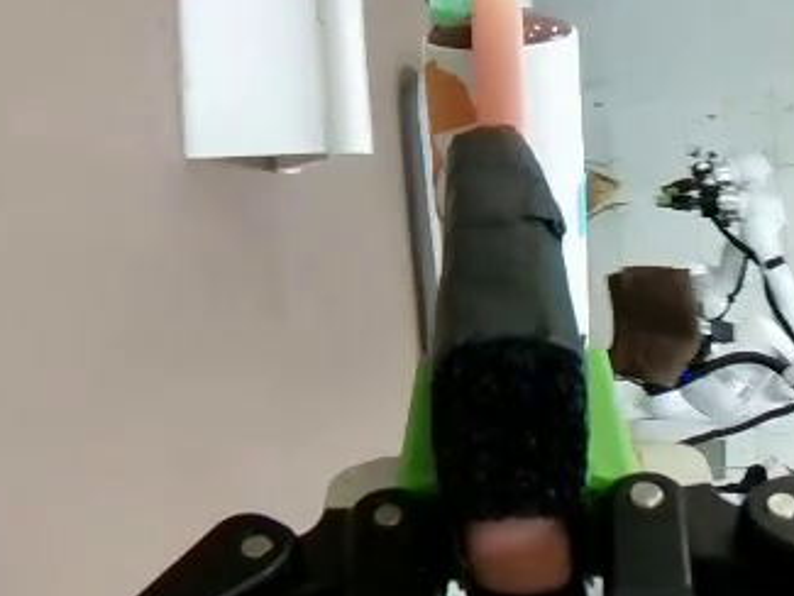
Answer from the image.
Width-wise, the brown cloth @ (658, 330) comes in at 11 centimetres.
The depth of the brown cloth @ (658, 330) is 113 centimetres.
